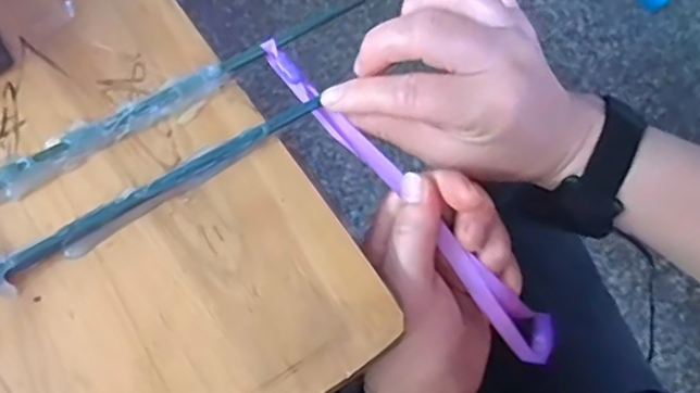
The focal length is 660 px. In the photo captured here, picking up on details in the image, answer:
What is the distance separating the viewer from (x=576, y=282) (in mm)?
546

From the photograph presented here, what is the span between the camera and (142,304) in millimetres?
294

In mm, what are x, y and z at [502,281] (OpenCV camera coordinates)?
(77, 43, 337)

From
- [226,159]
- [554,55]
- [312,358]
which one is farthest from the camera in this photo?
[554,55]

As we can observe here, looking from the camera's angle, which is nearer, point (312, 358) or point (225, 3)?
point (312, 358)

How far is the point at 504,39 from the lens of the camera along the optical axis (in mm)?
313

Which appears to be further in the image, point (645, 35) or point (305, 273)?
point (645, 35)

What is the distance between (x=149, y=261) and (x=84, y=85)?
105mm

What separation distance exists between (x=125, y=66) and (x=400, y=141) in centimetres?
14.9

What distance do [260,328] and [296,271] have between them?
1.19 inches

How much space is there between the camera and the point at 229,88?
344 mm

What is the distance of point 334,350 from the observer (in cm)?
28.9

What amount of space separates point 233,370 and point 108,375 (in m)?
0.052

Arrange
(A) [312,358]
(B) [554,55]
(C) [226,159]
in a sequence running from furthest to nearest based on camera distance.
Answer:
(B) [554,55] → (C) [226,159] → (A) [312,358]

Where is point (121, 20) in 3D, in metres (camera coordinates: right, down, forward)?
(-0.124, -0.095, 0.359)

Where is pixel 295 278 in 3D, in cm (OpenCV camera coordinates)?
(-2.5, 3.7, 30.2)

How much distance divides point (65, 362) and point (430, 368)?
0.166 meters

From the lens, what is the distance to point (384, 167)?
13.33 inches

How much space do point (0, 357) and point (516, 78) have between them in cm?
26.1

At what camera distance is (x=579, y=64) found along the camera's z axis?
1.221 metres

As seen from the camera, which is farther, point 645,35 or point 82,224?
point 645,35

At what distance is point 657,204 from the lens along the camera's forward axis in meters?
0.358

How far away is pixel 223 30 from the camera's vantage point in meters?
1.248
